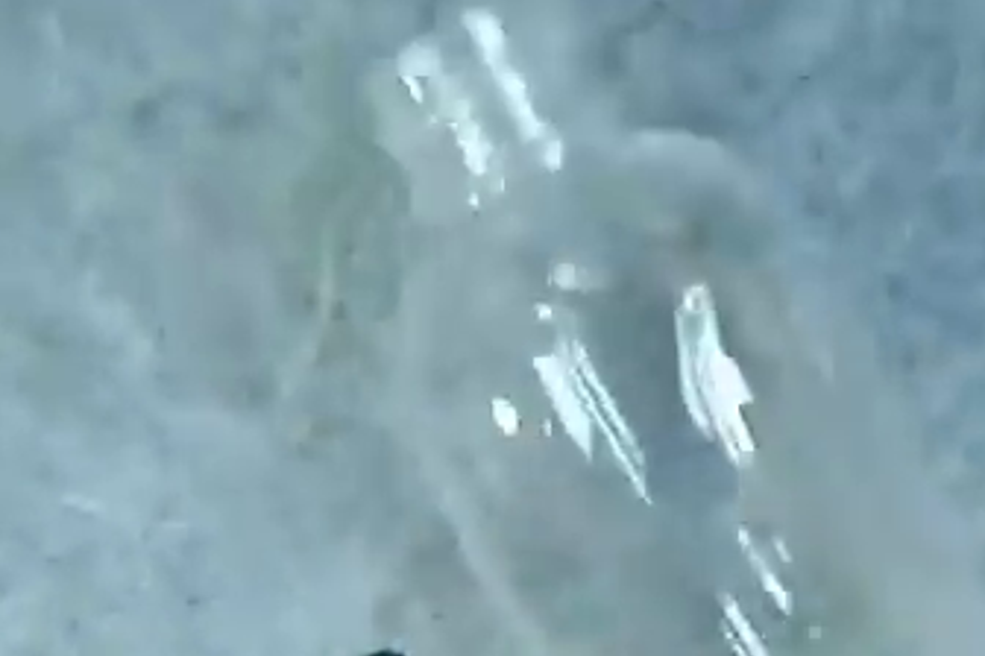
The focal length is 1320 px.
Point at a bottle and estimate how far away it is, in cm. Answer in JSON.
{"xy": [652, 437], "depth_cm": 14.6}
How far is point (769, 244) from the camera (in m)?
0.137
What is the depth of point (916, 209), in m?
0.134
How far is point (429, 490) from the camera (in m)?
0.151
